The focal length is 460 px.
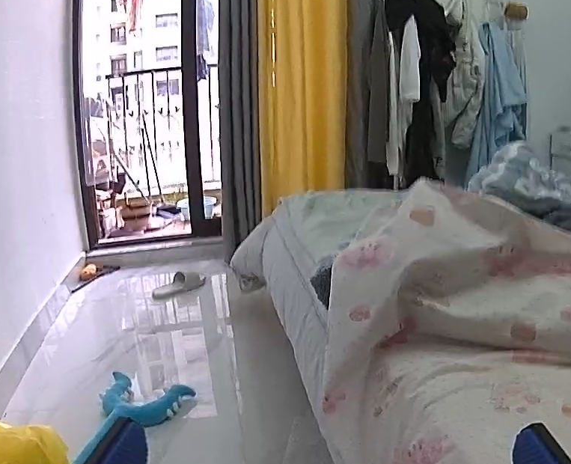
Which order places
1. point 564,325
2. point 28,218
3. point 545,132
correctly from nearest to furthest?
1. point 564,325
2. point 28,218
3. point 545,132

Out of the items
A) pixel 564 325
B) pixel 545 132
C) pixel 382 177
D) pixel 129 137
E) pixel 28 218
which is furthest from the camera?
pixel 129 137

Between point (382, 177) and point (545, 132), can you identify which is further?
point (545, 132)

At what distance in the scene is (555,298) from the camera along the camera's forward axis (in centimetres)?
46.2

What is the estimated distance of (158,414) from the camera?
1.04m

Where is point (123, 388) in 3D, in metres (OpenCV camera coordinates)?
(-0.448, 0.407, 1.142)

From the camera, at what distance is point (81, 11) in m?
2.05

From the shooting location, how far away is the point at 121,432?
0.10m

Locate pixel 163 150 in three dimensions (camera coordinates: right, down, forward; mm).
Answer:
(-856, -582, 3135)

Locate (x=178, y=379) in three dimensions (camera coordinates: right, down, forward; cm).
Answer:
(-31.1, 40.9, 123.9)

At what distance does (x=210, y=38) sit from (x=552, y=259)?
2171 mm

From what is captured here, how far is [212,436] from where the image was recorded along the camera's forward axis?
0.99 meters

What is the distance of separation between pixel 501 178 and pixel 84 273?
188.1cm

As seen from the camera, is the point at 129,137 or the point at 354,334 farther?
the point at 129,137

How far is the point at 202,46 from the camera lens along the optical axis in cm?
224.6

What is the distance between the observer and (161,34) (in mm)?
2827

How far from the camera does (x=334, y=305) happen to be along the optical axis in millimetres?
551

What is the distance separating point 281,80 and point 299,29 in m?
0.25

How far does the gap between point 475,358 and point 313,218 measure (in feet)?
2.30

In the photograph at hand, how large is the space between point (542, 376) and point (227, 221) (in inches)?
70.11

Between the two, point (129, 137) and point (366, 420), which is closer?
point (366, 420)

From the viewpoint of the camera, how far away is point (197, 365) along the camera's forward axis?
51.24 inches

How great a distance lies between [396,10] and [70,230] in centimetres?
179.3
